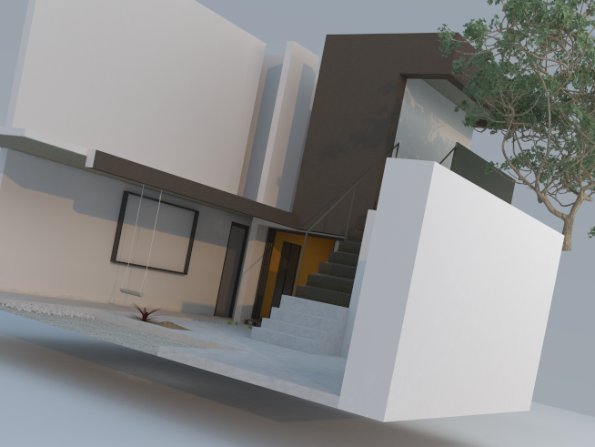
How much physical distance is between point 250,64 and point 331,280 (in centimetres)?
603

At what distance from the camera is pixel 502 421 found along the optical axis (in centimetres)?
1392

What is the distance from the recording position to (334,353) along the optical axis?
1182cm

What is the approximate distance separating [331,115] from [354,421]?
6.64m

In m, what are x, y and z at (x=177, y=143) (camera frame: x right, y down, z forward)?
(-2.26, -1.50, 15.37)

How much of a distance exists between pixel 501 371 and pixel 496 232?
6.00 ft

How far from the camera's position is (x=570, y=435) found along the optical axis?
13850 mm

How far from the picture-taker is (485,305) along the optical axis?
866 cm

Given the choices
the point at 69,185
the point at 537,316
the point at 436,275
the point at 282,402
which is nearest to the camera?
the point at 436,275

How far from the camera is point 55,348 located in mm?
12320

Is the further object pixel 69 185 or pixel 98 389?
pixel 69 185

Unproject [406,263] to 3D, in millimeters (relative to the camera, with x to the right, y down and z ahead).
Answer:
(972, 358, 7176)

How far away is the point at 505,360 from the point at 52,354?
6.43 meters

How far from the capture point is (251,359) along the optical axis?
9081 millimetres

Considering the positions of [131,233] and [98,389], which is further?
[131,233]

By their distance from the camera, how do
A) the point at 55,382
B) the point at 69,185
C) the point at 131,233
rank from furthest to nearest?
the point at 131,233, the point at 69,185, the point at 55,382

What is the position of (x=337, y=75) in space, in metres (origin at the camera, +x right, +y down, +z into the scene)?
(0.77, -2.79, 15.49)

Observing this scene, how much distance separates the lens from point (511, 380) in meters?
9.71

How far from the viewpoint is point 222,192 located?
1357cm

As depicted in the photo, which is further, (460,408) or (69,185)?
(69,185)

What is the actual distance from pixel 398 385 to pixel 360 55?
30.5 feet

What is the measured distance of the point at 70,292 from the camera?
1363 centimetres

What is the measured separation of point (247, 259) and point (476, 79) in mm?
6014
